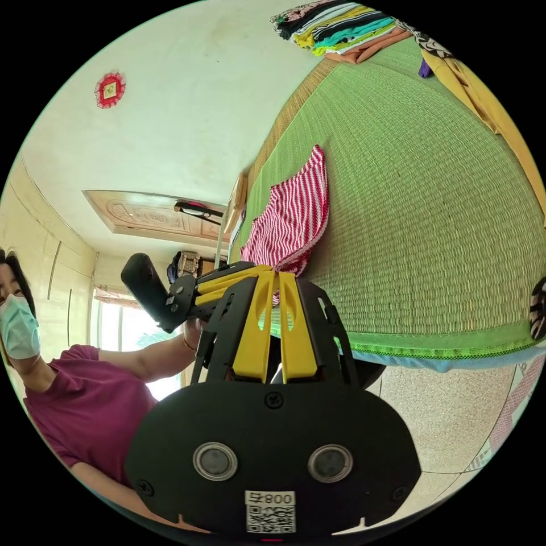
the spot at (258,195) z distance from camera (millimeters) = 734
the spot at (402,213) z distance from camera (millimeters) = 140
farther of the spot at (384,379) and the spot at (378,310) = spot at (384,379)
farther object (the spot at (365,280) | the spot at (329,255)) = spot at (329,255)
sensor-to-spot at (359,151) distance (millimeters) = 204
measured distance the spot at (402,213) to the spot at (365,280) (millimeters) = 94
